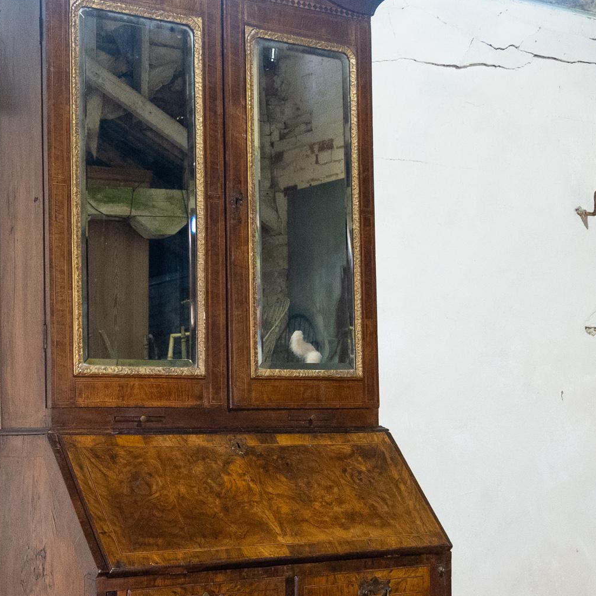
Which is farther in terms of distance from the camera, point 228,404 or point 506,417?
point 506,417

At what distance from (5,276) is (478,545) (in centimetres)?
187

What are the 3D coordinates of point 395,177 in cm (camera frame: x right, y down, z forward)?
(31, -38, 400)

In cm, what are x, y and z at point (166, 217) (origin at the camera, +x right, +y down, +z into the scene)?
(-31, -19, 295)

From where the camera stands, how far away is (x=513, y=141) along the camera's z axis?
4.30 meters

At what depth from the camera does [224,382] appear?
298 cm

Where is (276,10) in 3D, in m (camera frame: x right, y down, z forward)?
(-0.06, -0.72, 3.19)

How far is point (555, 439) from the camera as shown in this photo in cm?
429

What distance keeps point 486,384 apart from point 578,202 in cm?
78

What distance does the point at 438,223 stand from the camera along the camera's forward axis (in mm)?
4073

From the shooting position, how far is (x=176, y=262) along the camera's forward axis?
2943 millimetres

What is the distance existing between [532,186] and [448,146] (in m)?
0.39

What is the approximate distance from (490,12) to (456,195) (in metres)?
0.65

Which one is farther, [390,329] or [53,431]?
[390,329]

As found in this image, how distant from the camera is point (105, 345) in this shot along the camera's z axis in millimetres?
2822

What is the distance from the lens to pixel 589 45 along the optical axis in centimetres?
458

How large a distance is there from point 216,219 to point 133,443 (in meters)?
0.59

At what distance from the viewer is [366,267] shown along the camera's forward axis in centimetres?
328

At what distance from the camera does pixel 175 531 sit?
105 inches

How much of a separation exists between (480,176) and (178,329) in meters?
1.62

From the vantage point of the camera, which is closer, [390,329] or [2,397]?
[2,397]
